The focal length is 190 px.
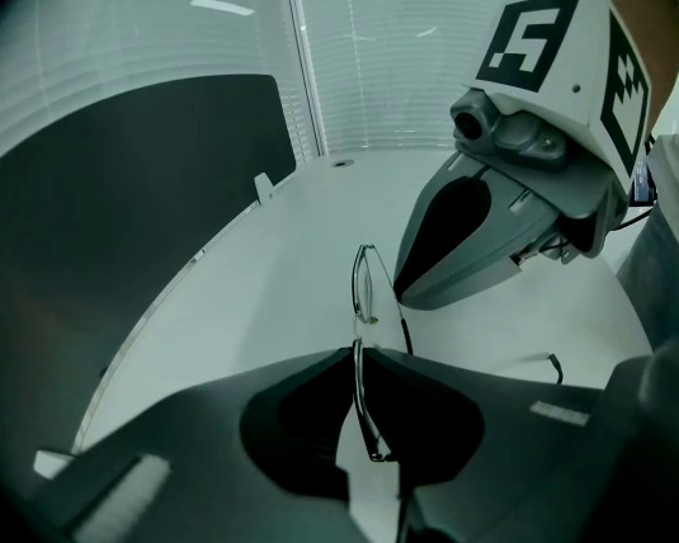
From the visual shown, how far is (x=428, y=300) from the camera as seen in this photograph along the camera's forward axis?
106mm

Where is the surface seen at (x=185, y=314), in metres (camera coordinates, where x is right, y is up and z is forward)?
(-0.187, -0.054, 0.201)

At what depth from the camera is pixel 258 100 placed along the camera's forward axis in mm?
294

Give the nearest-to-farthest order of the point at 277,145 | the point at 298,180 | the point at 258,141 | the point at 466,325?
1. the point at 466,325
2. the point at 258,141
3. the point at 277,145
4. the point at 298,180

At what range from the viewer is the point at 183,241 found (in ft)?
0.776

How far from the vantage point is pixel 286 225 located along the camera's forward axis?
300 mm

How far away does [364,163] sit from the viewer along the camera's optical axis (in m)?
0.470

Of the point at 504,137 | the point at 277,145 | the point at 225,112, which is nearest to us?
the point at 504,137

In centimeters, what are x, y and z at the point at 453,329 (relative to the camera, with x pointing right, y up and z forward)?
(9.3, -4.9, 13.9)

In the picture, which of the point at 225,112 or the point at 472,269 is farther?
the point at 225,112

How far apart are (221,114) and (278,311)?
330mm

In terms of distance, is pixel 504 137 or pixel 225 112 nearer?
pixel 504 137

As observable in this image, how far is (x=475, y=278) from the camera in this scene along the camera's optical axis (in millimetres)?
83

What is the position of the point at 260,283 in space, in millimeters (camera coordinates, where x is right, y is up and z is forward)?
(-92, -15, 218)

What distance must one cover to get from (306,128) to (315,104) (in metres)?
0.089

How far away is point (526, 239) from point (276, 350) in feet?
0.611

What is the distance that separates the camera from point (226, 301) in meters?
0.208

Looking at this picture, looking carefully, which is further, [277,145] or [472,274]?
[277,145]

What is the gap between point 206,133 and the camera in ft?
0.735

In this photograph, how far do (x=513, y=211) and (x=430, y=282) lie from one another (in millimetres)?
56

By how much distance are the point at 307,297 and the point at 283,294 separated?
0.028 meters

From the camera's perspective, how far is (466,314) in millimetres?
145

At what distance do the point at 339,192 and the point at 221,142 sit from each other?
23.0 cm
